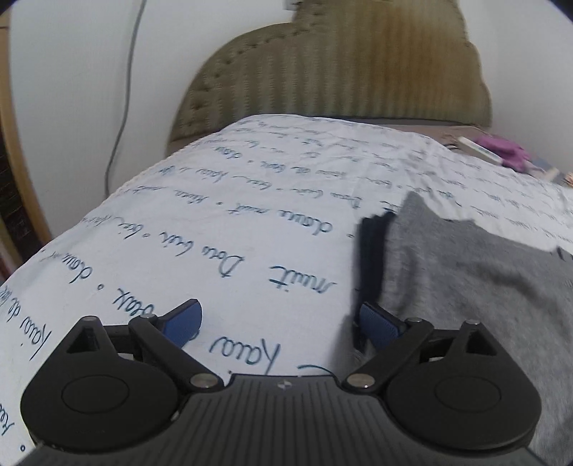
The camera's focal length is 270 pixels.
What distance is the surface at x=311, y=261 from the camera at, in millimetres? 199 mm
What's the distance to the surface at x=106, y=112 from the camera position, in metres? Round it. 0.52 m
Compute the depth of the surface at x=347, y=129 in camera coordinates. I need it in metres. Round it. 0.52 m
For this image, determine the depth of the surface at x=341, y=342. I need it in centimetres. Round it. 14 cm
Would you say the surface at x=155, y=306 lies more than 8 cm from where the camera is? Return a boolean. true
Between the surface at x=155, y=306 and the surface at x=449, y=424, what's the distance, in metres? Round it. 0.17 m
